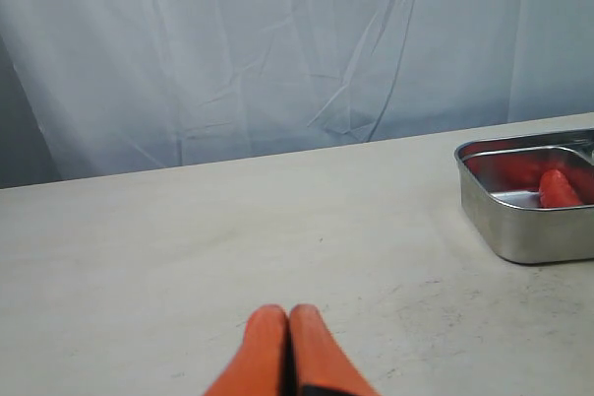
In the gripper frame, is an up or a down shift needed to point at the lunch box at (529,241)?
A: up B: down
B: down
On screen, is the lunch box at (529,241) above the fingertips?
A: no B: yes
B: yes
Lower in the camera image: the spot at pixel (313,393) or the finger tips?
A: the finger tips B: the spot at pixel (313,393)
B: the spot at pixel (313,393)
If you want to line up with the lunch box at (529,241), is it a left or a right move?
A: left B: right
B: right
